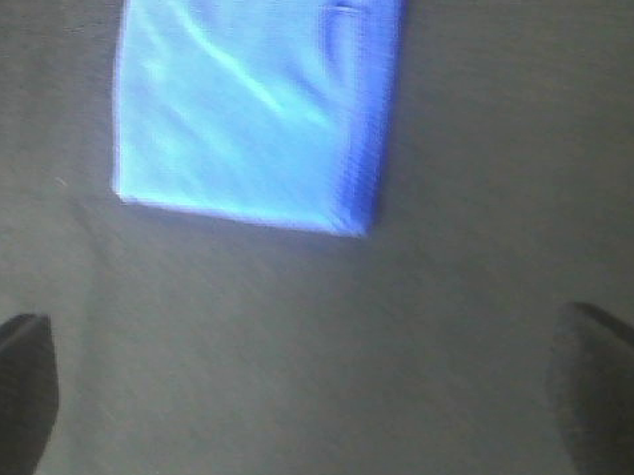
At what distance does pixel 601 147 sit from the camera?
0.325 meters

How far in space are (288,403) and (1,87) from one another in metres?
0.299

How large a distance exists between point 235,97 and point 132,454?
0.233 metres

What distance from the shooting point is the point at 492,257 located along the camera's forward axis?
0.344 metres

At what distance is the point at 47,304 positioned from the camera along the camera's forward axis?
45.4 centimetres

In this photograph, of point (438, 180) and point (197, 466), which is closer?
point (438, 180)

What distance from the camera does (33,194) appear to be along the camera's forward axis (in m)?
0.456

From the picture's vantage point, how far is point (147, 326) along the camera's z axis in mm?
425

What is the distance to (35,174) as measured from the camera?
455 mm

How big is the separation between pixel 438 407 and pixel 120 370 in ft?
0.668

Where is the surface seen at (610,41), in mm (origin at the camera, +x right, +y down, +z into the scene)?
(142, -95, 323)

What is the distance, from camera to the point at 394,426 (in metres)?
0.366

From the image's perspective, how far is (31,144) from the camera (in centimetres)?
45.5

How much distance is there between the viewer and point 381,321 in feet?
1.204

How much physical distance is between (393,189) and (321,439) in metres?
0.145

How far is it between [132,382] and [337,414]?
0.455 ft

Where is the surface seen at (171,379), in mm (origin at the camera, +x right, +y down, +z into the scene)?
(-90, 88, 419)

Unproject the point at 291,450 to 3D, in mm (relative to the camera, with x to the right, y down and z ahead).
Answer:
(-15, 120, 389)

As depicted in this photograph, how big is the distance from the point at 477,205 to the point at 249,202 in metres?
0.126

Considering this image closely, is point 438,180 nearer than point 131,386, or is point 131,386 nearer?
point 438,180

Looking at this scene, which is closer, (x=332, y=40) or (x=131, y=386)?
(x=332, y=40)
